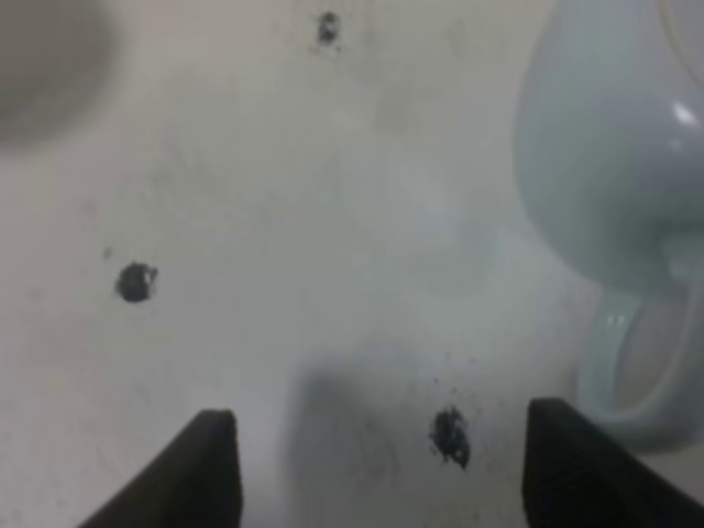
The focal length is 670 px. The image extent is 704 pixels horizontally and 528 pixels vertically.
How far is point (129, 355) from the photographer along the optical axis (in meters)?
0.159

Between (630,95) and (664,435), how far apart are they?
0.089 meters

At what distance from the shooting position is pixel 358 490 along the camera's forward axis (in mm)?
151

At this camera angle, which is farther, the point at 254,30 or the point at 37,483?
the point at 254,30

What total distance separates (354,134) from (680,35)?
0.095 m

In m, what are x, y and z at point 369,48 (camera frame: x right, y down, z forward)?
(0.004, -0.060, 0.185)

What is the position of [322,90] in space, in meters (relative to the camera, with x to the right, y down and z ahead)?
(-0.009, -0.047, 0.181)

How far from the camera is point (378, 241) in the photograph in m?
0.169

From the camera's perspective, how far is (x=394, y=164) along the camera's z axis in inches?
6.88

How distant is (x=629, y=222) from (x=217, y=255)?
0.104m

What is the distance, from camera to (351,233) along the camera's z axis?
16.9 cm

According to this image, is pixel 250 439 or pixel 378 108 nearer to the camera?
pixel 250 439

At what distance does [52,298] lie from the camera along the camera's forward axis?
16.2 centimetres

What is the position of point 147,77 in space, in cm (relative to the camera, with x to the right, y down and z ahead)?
(-5.5, -5.1, 18.1)

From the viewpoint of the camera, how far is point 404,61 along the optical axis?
0.184 meters

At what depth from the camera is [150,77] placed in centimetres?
18.1

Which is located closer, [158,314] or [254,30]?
[158,314]

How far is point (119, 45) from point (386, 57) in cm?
7.3

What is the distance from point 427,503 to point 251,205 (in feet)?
0.273

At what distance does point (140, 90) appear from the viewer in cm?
18.0

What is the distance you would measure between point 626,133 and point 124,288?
0.134 meters
